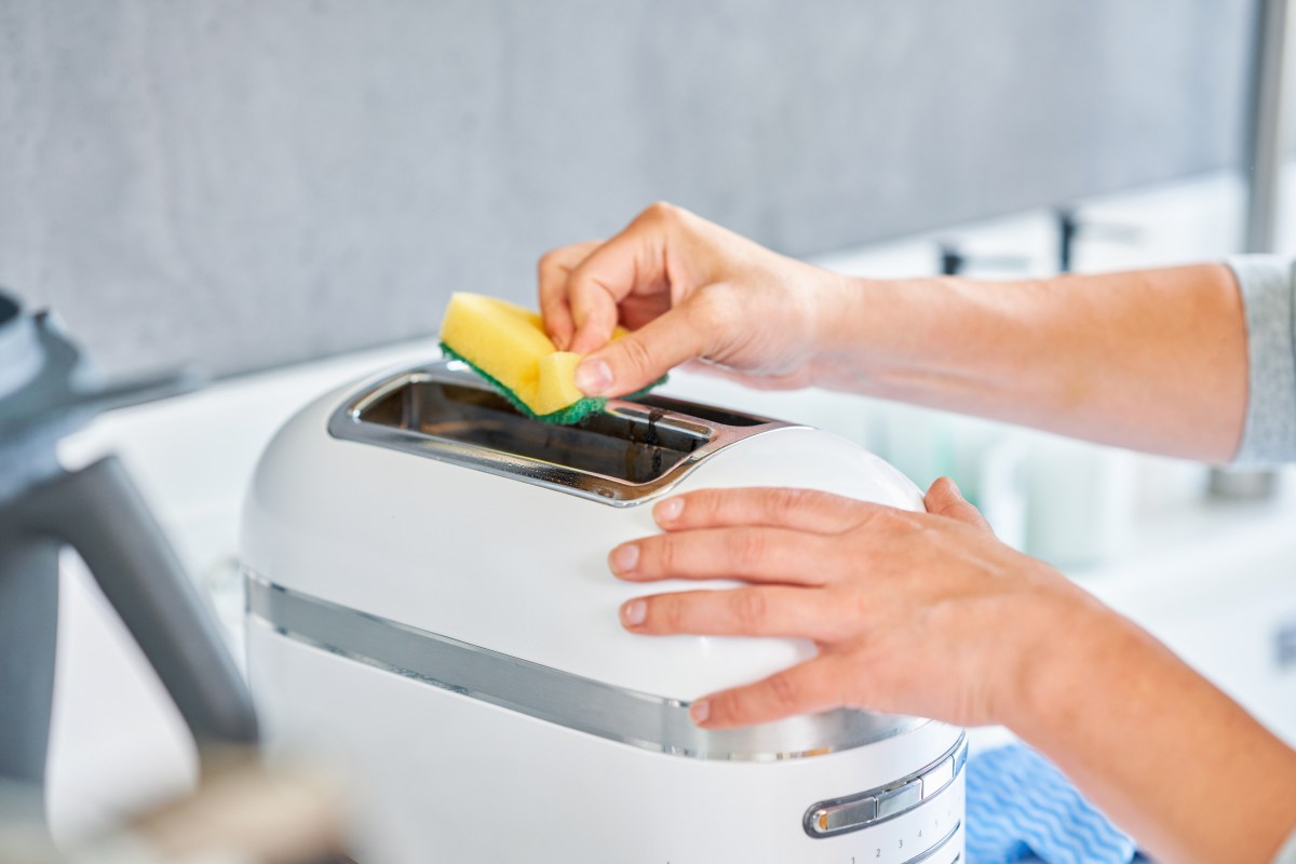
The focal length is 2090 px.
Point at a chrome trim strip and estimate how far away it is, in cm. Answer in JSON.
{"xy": [556, 684], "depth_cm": 85.3}
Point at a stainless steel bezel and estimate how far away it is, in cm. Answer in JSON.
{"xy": [526, 466], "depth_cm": 90.2}
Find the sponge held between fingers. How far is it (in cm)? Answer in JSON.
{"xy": [516, 358], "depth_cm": 93.6}
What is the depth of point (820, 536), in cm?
85.1
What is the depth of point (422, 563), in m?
0.885
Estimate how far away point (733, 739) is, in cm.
83.0
